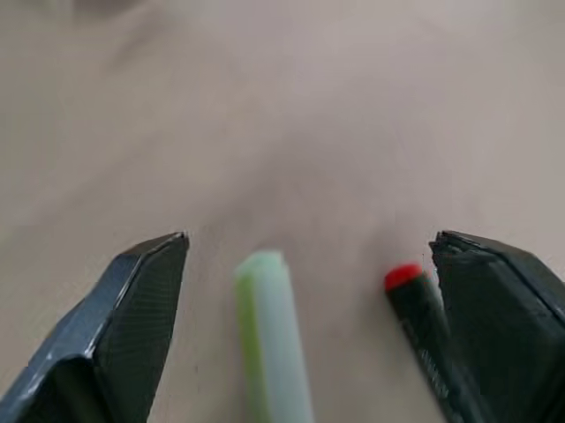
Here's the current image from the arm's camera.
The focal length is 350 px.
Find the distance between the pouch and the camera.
I'd need a view that shows the pouch, and this one doesn't.

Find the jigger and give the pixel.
I don't see the jigger anywhere in the frame.

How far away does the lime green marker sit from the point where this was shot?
12.6 cm

